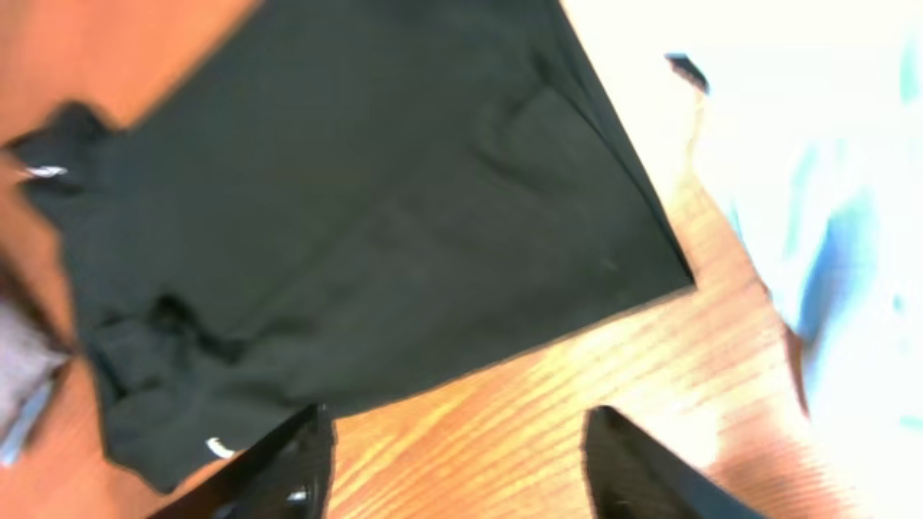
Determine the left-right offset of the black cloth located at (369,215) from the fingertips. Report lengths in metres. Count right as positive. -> -0.064
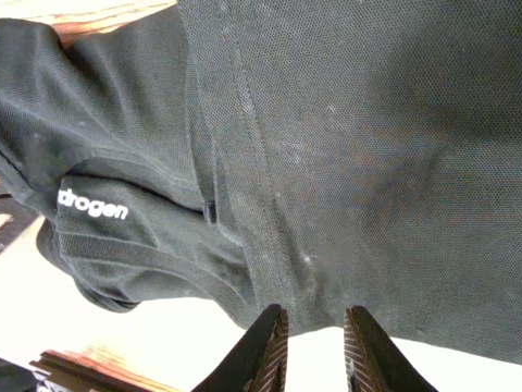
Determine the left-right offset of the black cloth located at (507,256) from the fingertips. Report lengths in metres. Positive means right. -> 0.080
